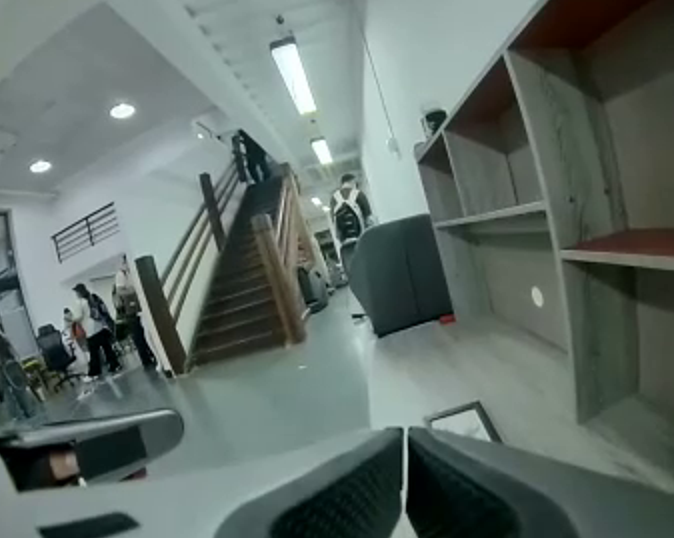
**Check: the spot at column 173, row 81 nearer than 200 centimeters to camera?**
No.

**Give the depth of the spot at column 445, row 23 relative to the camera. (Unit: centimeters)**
It's 67.2 centimeters away.

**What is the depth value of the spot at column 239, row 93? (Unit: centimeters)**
275.8 centimeters or so.

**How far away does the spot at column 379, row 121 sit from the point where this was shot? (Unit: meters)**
The camera is 2.256 meters from the spot at column 379, row 121.

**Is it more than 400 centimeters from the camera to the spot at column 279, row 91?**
No.

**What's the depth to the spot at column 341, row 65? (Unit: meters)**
I'd estimate 2.801 meters.

